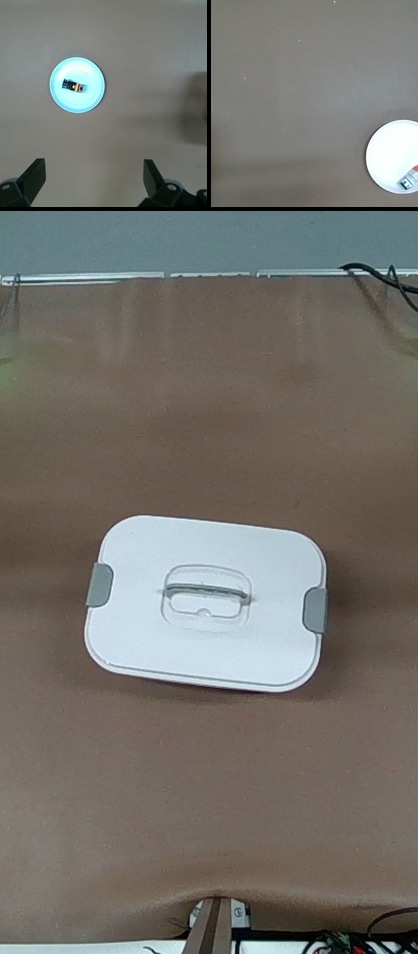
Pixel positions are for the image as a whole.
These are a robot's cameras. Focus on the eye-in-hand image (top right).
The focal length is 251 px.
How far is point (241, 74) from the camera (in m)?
0.634
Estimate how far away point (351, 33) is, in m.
0.622
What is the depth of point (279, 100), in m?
0.636
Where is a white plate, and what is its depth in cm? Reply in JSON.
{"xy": [396, 150], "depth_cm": 63.1}
